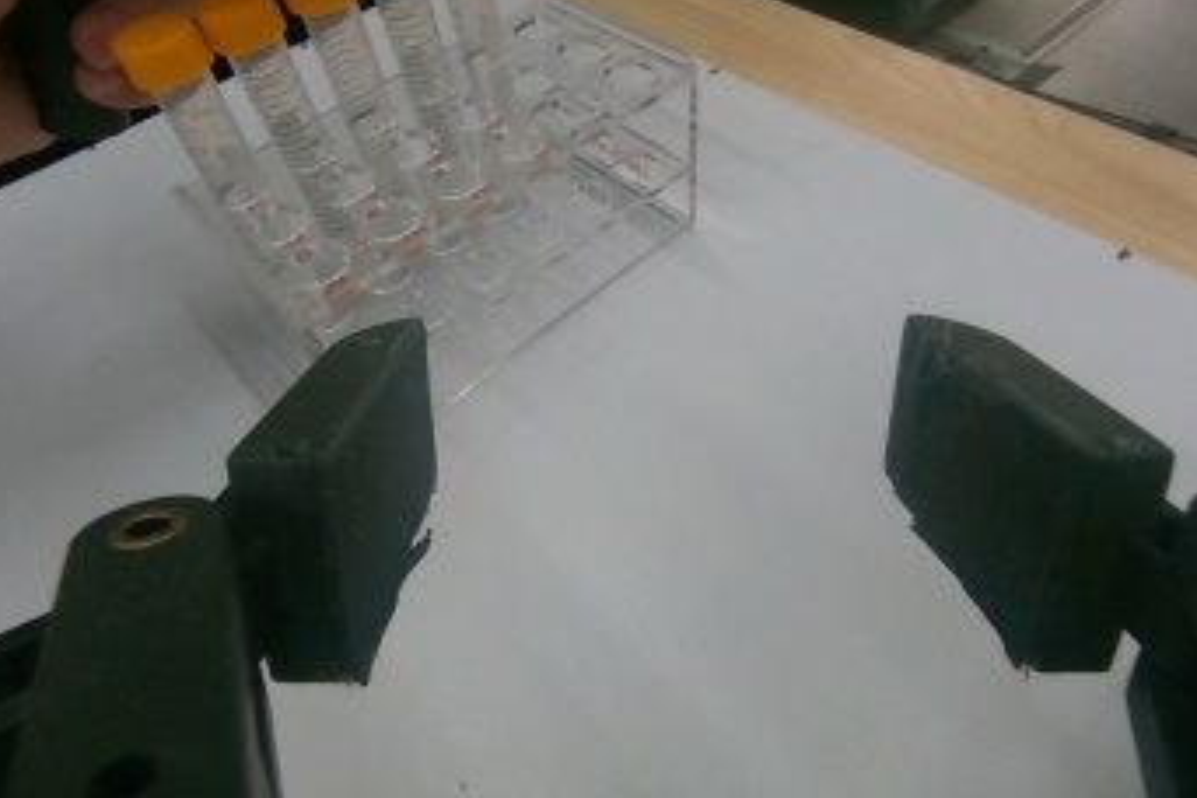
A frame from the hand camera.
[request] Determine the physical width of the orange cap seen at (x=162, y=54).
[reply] 2.0cm
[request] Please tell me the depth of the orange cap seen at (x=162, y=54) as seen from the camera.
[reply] 19.2cm
